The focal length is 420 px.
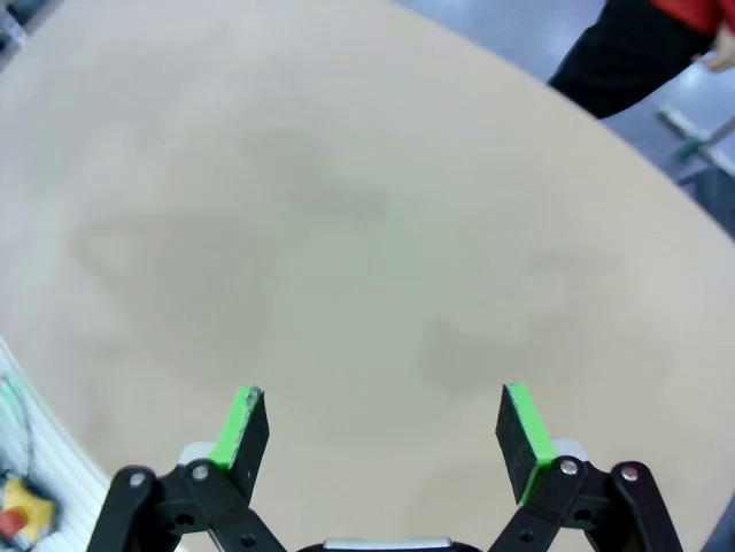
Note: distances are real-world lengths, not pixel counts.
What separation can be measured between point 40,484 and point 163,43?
55.1 cm

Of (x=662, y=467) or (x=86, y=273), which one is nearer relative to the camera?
(x=662, y=467)

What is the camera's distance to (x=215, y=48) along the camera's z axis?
405 mm

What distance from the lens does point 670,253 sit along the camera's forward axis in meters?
0.344

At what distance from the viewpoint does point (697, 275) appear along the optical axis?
13.29 inches

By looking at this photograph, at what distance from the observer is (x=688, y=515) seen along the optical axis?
0.944ft

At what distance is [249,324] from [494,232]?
229mm

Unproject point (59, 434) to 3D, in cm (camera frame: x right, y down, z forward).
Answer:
(-33.2, 16.1, 33.6)

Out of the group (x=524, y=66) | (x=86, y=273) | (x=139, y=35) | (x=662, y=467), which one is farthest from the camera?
(x=524, y=66)

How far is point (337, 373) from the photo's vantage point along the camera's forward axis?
33.9 centimetres

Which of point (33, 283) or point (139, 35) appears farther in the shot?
point (139, 35)

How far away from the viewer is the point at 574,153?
367mm

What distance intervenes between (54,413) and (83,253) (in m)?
0.178

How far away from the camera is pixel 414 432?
32.7cm

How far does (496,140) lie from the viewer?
1.215 ft

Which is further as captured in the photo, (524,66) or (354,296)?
(524,66)

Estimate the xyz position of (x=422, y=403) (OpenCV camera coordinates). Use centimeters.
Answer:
(4.4, 9.8, 33.1)

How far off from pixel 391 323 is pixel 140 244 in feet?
0.836

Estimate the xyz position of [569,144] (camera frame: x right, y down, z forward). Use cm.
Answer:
(20.2, -14.0, 36.9)

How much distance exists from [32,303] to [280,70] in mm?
383

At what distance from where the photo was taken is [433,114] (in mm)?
378

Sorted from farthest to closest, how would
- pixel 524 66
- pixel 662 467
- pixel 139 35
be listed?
pixel 524 66, pixel 139 35, pixel 662 467

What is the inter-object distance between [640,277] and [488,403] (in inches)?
7.60
